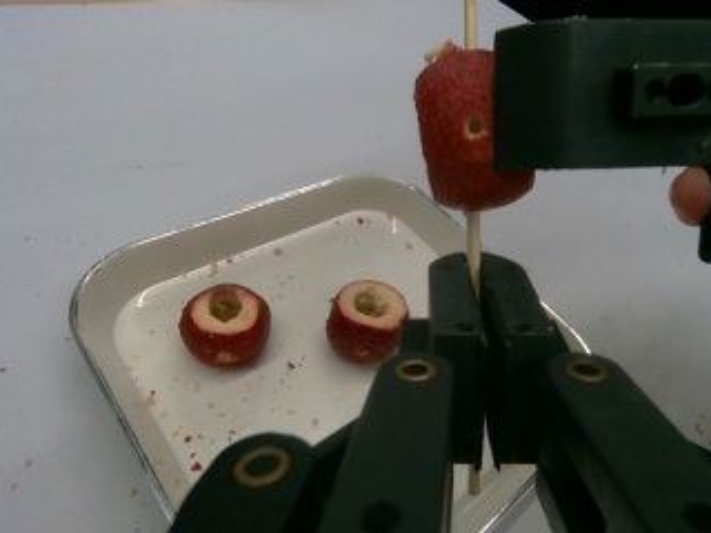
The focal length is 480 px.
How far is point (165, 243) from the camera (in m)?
0.18
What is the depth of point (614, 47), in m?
0.07
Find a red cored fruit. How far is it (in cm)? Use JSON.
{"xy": [227, 314], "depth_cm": 16.5}
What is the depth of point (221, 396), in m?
0.16
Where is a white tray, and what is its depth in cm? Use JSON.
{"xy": [358, 227], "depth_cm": 23.2}
